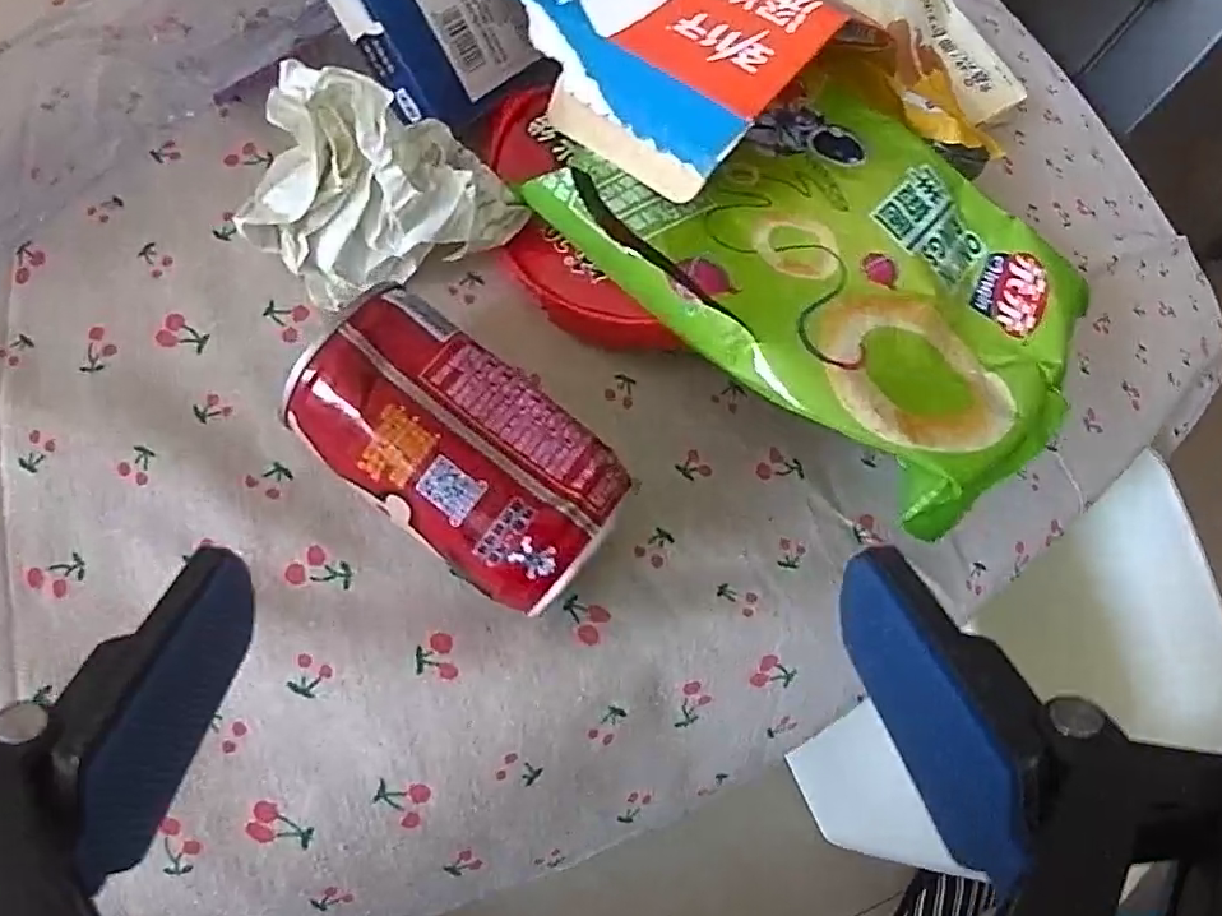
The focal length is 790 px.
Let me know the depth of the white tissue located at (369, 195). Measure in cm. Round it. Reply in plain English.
The camera is separated from the white tissue located at (369, 195) by 22 cm.
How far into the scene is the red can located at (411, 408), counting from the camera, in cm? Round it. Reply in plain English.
The red can located at (411, 408) sits 19 cm from the camera.
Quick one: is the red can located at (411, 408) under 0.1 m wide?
Yes.
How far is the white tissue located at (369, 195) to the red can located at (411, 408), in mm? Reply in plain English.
The vector from the white tissue located at (369, 195) to the red can located at (411, 408) has a length of 73 mm.
